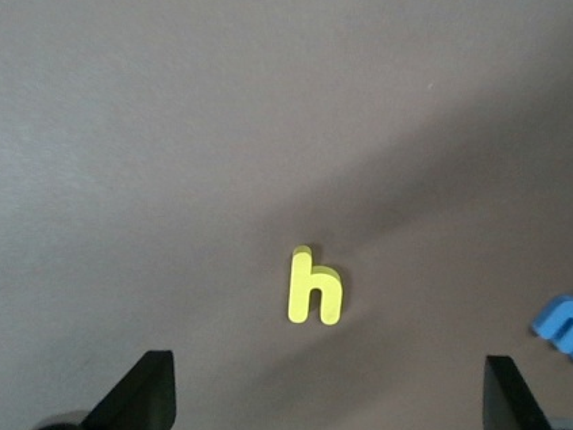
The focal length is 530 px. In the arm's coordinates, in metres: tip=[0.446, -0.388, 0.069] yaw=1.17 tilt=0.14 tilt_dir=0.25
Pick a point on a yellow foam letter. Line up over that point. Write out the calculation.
Yellow foam letter: at (306, 277)
Spot straight below the gripper: (326, 290)
Error right in the picture ≈ -0.009 m
Error up in the picture ≈ 0.007 m
Picture right, in the arm's axes = (cos(yaw), sin(yaw)) = (cos(1.17), sin(1.17)) = (0.390, 0.921)
Picture up, in the arm's axes = (-sin(yaw), cos(yaw)) = (-0.921, 0.390)
Move = error right × picture right + error up × picture up = -0.009 × (0.390, 0.921) + 0.007 × (-0.921, 0.390) = (-0.010, -0.006) m
New position = tip + move = (0.446, -0.388) + (-0.010, -0.006) = (0.436, -0.394) m
Distance to move = √((-0.010)² + (-0.006)²) = 0.012 m
Lined up already (within 0.02 m)? 0.012 < 0.02, so yes
